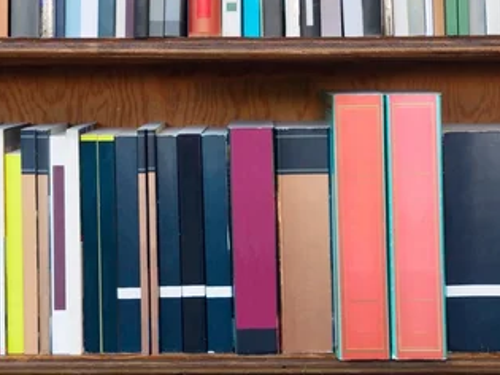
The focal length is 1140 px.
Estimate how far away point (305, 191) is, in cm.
124.9
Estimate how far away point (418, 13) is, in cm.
125.2
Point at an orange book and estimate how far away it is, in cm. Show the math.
Position in the image: (359, 226)
Edges: (356, 92), (362, 356)
Apparent size = √((362 − 356)² + (356 − 92)²) = 264 px
True size ≈ 28.5 cm
Distance = focal length × true size ÷ apparent size = 1140 × 28.5 ÷ 264 = 123.1 cm
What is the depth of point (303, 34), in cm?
124.9
